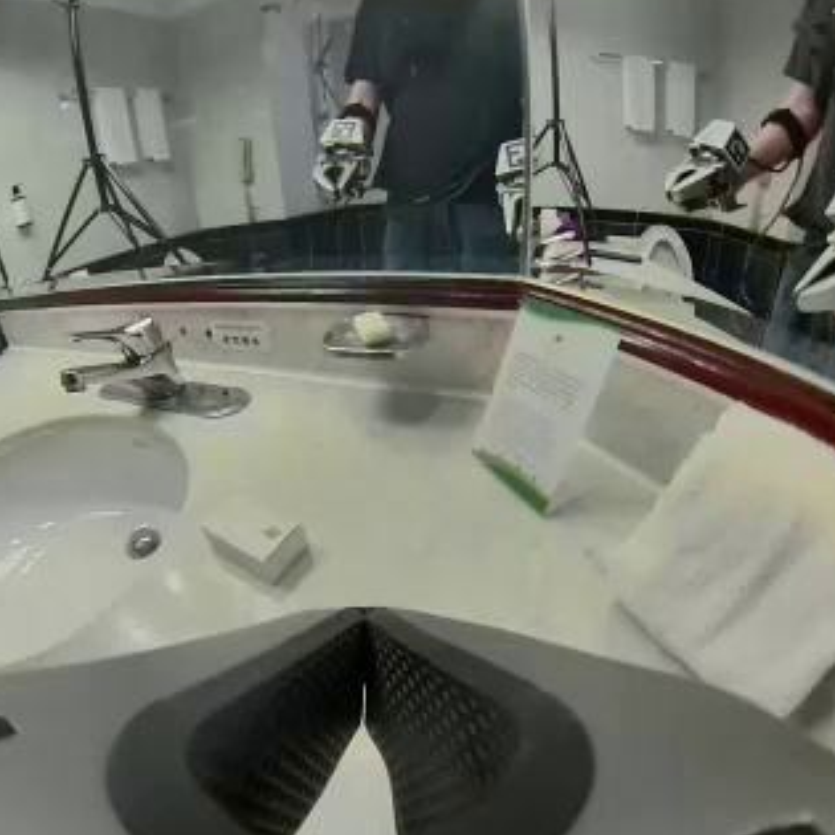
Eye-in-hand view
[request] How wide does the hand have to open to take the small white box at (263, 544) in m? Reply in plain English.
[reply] I'd put it at 0.05 m.
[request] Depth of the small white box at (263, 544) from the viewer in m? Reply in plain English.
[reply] It's about 0.26 m away.
